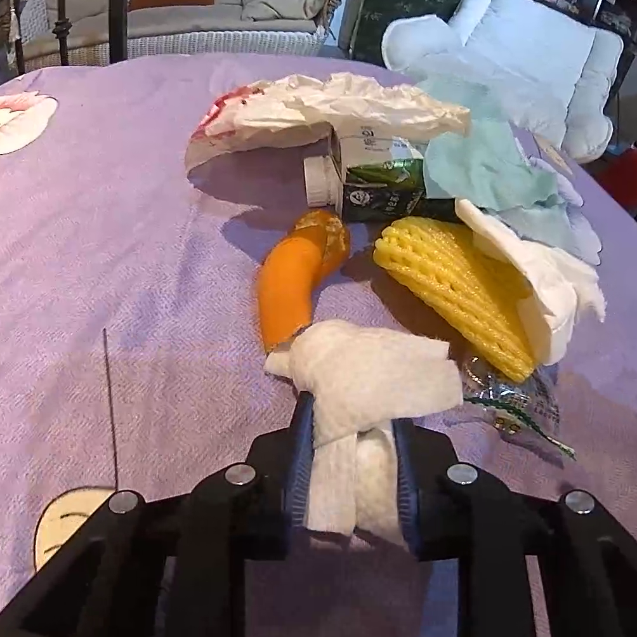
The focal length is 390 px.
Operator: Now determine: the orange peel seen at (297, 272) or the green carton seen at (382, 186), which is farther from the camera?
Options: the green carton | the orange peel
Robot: the green carton
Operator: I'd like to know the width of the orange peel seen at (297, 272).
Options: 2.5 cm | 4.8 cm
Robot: 2.5 cm
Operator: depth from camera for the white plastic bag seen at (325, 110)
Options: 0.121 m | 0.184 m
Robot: 0.121 m
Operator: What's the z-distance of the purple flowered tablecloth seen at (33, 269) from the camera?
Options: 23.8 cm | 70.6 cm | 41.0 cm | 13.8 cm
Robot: 13.8 cm
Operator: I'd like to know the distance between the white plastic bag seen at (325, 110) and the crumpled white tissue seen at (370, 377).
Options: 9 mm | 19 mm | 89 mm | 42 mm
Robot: 89 mm
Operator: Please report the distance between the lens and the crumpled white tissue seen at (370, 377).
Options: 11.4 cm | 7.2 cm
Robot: 11.4 cm
